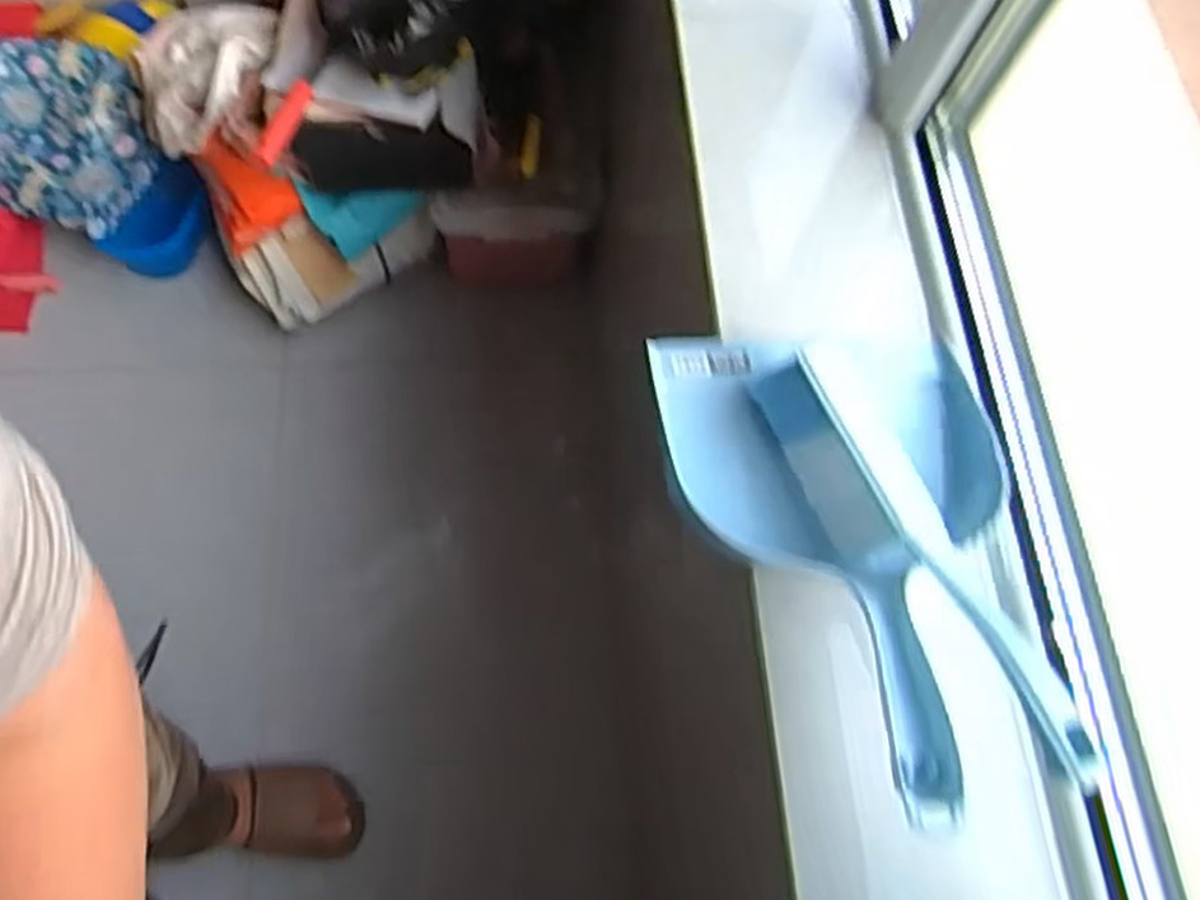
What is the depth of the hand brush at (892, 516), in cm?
53.0
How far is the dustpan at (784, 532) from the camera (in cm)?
55.1
